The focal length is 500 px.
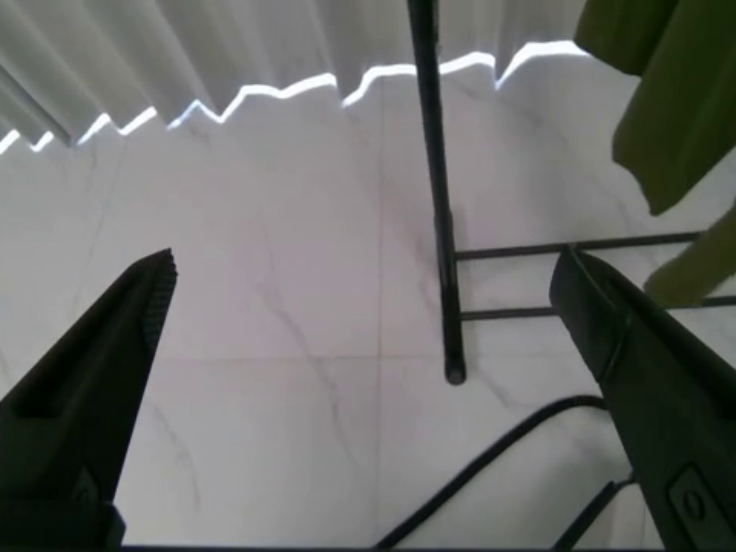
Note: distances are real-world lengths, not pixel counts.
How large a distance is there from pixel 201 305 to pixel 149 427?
0.295 meters

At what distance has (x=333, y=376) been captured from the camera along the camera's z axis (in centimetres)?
104.3

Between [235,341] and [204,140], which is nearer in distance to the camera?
[235,341]

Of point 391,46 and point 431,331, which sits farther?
point 391,46

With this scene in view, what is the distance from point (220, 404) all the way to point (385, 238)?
52.5cm

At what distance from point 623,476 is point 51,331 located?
128.6 centimetres

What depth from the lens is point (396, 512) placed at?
0.908 m

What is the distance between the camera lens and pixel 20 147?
1525mm

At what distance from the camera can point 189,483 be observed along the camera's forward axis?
97.5 cm

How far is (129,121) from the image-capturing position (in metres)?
1.488

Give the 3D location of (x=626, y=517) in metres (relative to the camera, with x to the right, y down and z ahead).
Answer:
(0.427, 0.402, 0.866)

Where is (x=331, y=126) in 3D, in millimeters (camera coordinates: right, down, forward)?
(-101, -409, 1369)

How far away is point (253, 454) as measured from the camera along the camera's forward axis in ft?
3.235

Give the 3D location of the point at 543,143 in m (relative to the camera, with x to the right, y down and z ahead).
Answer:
(0.417, -0.318, 1.240)

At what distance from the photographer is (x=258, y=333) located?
1.113m

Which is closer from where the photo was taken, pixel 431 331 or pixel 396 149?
pixel 431 331

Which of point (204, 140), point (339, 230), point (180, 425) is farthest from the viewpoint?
point (204, 140)

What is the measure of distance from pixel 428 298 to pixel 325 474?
16.45 inches

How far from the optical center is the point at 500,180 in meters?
1.209

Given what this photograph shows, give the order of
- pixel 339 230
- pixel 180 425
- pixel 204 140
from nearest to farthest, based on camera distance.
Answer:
pixel 180 425
pixel 339 230
pixel 204 140

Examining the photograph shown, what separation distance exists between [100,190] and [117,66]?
0.350 m

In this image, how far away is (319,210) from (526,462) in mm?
717

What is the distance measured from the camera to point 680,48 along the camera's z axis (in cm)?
57.8
